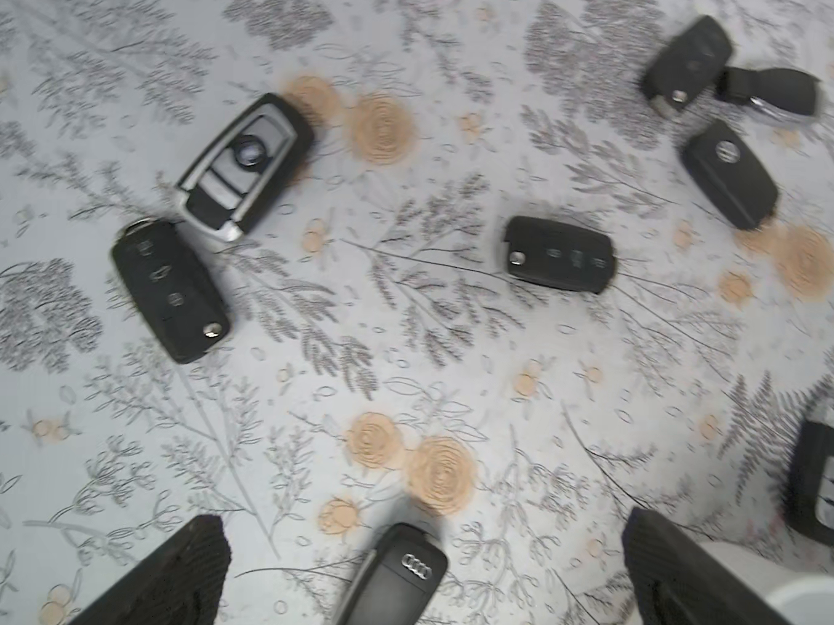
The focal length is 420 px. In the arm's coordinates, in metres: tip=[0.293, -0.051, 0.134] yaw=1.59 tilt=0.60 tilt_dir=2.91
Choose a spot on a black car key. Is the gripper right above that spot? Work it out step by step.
Black car key: pixel (556, 254)
Going straight down, the gripper lands at: (379, 424)
Error right in the image ≈ 0.094 m
Error up in the image ≈ 0.083 m
Image right, in the arm's axes = (cos(yaw), sin(yaw)) = (cos(1.59), sin(1.59)) = (-0.019, 1.000)
Image up, in the arm's axes = (-sin(yaw), cos(yaw)) = (-1.000, -0.019)
Move = error right * image right + error up * image up = 0.094 * (-0.019, 1.000) + 0.083 * (-1.000, -0.019) = (-0.085, 0.092) m
New position = tip + move = (0.293, -0.051) + (-0.085, 0.092) = (0.208, 0.041) m
Length of the move = sqrt((-0.085)^2 + 0.092^2) = 0.125 m
Lined up (within 0.02 m)? 0.125 >= 0.02, so no
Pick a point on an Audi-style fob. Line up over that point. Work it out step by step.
Audi-style fob: pixel (405, 567)
Going straight down, the gripper lands at: (379, 424)
Error right in the image ≈ 0.011 m
Error up in the image ≈ -0.059 m
Image right, in the arm's axes = (cos(yaw), sin(yaw)) = (cos(1.59), sin(1.59)) = (-0.019, 1.000)
Image up, in the arm's axes = (-sin(yaw), cos(yaw)) = (-1.000, -0.019)
Move = error right * image right + error up * image up = 0.011 * (-0.019, 1.000) + (-0.059) * (-1.000, -0.019) = (0.059, 0.012) m
New position = tip + move = (0.293, -0.051) + (0.059, 0.012) = (0.352, -0.039) m
Length of the move = sqrt(0.059^2 + 0.012^2) = 0.060 m
Lined up before the move (within 0.02 m)? 0.060 >= 0.02, so no
